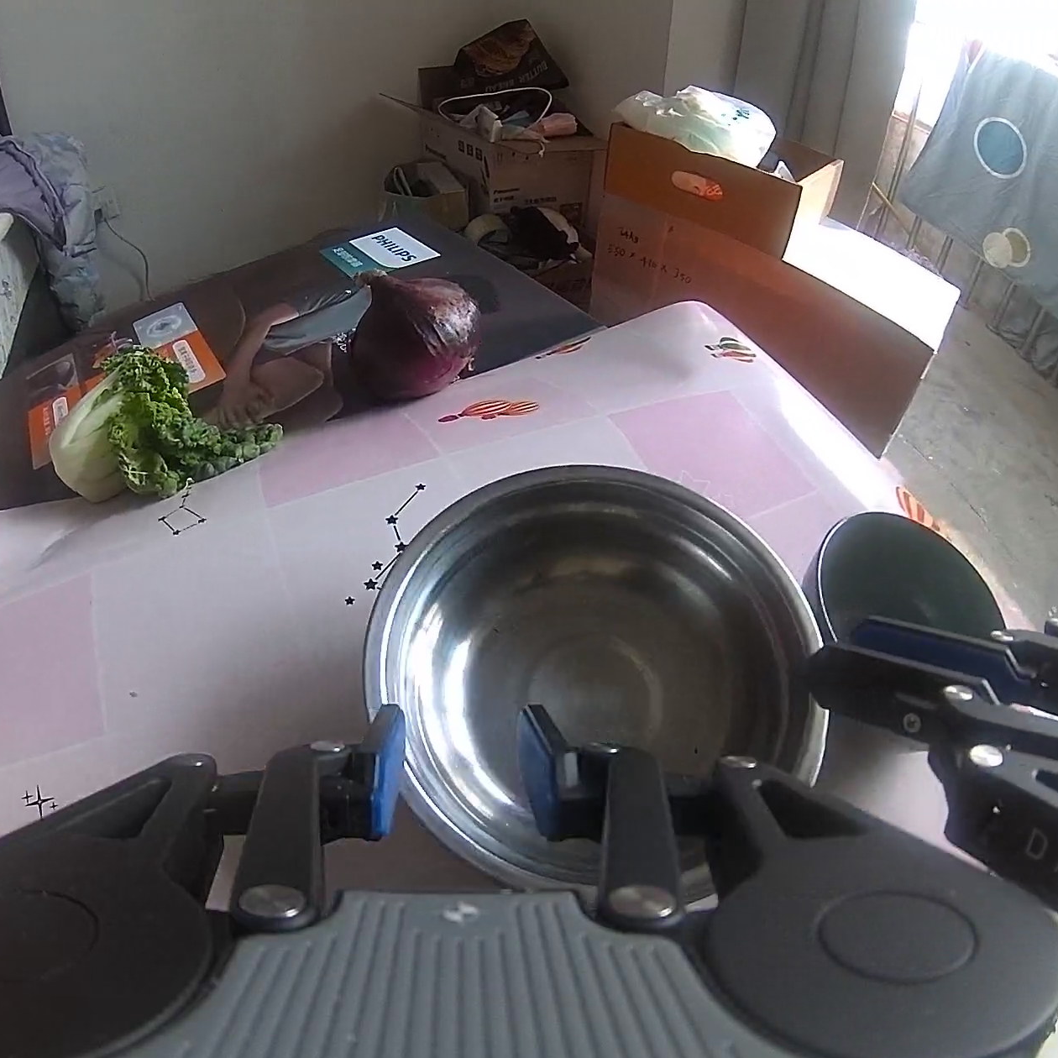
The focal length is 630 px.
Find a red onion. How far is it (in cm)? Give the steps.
Position in the image: (417, 335)
Opposite edges: (354, 334), (478, 345)
Apparent size = √((478 - 354)² + (345 - 334)²) = 124 px
Physical size ≈ 8.6 cm
Distance from the camera = focal length × physical size / apparent size = 630 × 8.6 / 124 = 43.7 cm
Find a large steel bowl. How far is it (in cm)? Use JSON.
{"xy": [604, 596], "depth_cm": 25.5}
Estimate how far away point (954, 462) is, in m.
1.048
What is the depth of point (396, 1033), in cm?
4.3
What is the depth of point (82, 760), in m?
0.236
